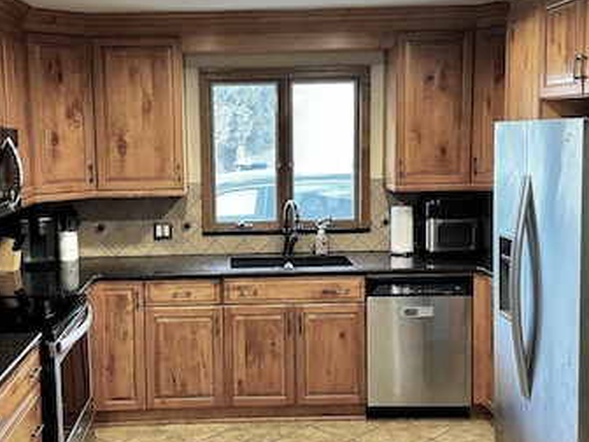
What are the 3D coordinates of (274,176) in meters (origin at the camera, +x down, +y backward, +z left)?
(-0.29, -4.95, 0.13)

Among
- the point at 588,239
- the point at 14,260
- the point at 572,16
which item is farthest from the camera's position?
the point at 14,260

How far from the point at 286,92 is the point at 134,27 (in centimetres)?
104

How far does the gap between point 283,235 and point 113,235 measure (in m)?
1.10

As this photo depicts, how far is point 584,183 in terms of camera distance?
2.74 meters

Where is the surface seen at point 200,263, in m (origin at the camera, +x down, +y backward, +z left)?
(0.26, -4.58, 0.57)

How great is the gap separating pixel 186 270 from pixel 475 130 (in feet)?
6.22

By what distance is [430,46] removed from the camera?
4.58 meters

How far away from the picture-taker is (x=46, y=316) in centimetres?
328

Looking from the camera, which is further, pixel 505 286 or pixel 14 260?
pixel 14 260

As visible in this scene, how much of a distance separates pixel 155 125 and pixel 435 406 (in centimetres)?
232

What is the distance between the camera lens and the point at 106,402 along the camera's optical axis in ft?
14.3

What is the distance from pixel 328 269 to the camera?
14.4ft

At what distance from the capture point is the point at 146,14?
4368 millimetres

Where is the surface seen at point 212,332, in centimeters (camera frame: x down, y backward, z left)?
(64, -436, 47)

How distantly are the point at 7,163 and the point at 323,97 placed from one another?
2118mm

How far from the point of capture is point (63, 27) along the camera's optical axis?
429cm

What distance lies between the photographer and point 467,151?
4651 millimetres

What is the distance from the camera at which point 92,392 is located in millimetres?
3876

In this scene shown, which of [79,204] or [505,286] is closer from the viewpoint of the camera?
[505,286]

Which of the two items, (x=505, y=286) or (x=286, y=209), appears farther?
(x=286, y=209)

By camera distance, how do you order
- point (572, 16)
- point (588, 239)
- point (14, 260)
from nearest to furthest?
1. point (588, 239)
2. point (572, 16)
3. point (14, 260)

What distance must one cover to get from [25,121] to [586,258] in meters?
2.92
